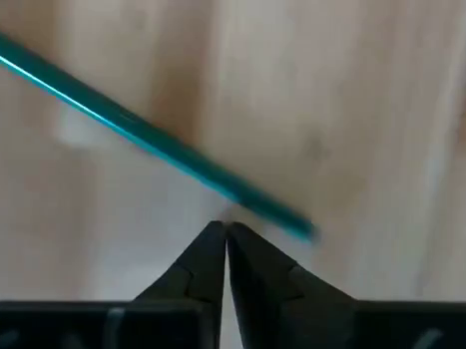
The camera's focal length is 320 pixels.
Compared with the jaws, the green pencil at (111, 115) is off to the left.
